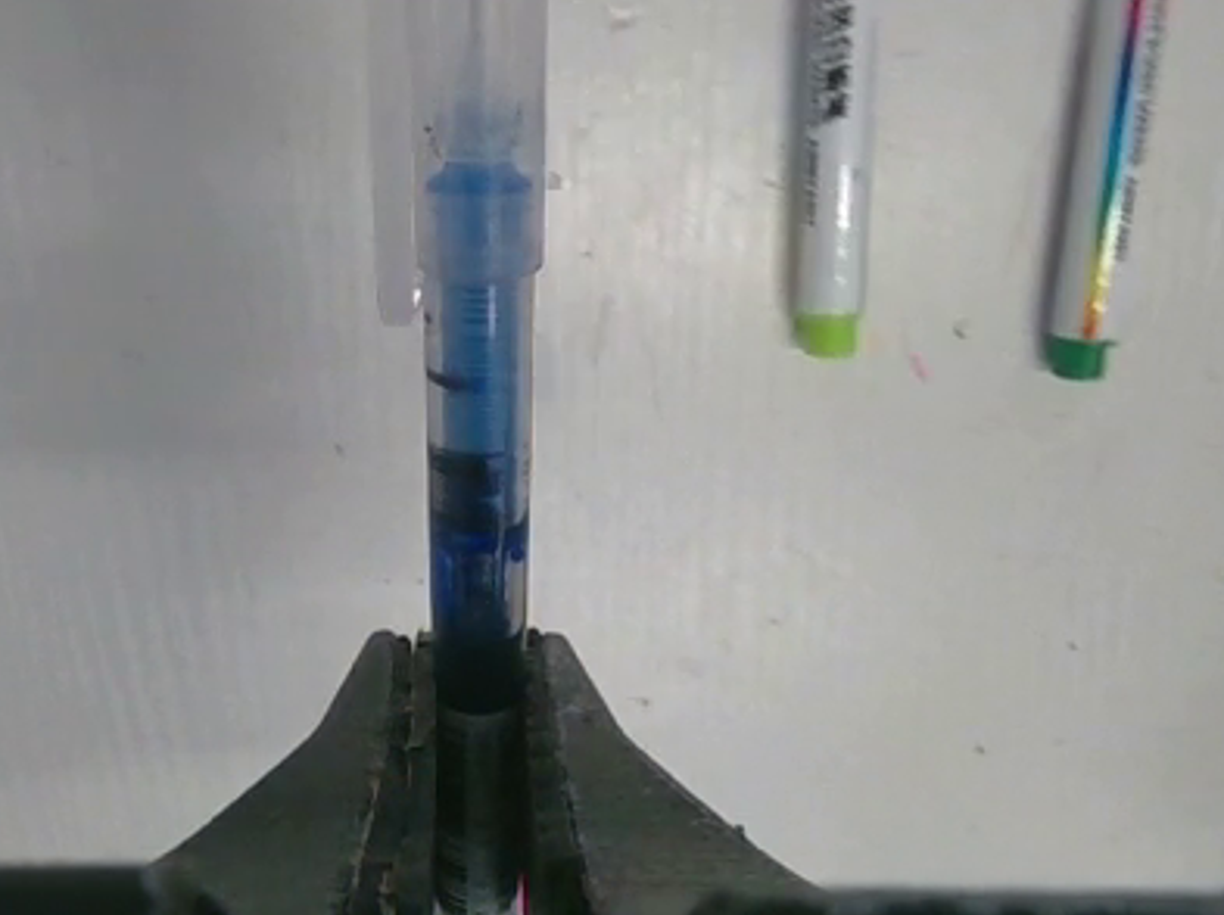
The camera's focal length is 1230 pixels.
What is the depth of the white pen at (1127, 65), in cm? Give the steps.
Real size ≈ 1.2 cm
Edge pixels: (1086, 59), (1160, 70)
Apparent size = √((1160 - 1086)² + (70 - 59)²) = 75 px
Distance = focal length · real size / apparent size = 1230 · 1.2 / 75 = 19.7 cm
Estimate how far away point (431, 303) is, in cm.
10.8
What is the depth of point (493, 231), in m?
0.104
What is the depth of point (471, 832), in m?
0.128
